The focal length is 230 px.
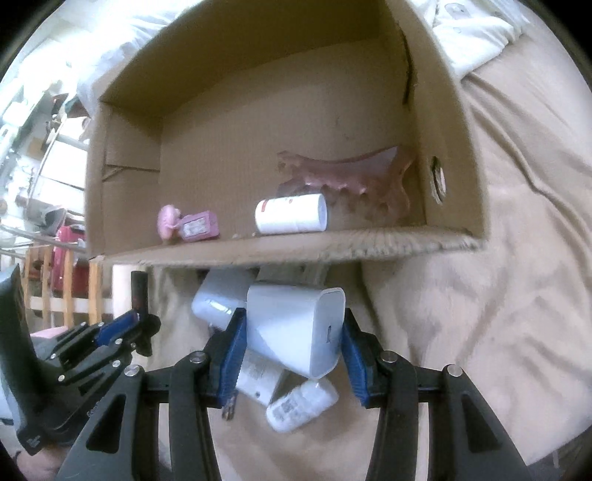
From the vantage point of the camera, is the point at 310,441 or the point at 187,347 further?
the point at 187,347

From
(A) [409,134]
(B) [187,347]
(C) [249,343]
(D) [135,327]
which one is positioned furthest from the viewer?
(B) [187,347]

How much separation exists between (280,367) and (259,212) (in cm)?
10.8

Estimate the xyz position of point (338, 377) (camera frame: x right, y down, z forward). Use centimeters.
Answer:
(3.0, 8.2, 13.8)

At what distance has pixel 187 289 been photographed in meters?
0.205

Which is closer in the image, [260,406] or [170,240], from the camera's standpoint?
[260,406]

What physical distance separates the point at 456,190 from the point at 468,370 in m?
0.116

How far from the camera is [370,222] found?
147mm

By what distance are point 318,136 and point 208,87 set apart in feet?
0.487

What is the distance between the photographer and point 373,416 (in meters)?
0.121

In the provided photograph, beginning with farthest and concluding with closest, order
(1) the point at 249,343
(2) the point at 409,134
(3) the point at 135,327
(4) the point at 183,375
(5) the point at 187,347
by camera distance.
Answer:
(5) the point at 187,347, (3) the point at 135,327, (2) the point at 409,134, (1) the point at 249,343, (4) the point at 183,375

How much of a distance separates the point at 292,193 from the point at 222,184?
0.237ft

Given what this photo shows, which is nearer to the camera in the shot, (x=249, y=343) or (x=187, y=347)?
(x=249, y=343)

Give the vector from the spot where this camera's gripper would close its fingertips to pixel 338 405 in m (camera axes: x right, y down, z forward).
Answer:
(0.030, 0.067, 0.004)

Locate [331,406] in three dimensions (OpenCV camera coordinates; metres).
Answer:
(0.026, 0.105, 0.135)

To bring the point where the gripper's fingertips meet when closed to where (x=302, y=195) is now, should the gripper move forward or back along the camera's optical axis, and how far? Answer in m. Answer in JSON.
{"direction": "forward", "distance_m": 0.023}

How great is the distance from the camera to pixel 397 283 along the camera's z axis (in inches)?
5.28

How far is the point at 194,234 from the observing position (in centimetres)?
19.9

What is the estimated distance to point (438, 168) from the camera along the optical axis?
0.293ft

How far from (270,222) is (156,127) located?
8.63 inches

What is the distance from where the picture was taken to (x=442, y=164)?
3.17 inches

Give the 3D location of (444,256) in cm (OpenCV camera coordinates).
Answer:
(9.7, 0.0, 12.4)

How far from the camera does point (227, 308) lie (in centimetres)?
14.7

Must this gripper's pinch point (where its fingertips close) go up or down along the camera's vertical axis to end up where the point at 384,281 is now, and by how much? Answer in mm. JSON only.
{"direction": "up", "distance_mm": 21}

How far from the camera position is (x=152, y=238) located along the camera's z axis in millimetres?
228

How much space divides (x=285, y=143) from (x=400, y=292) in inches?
5.54

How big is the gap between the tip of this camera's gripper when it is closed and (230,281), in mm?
57
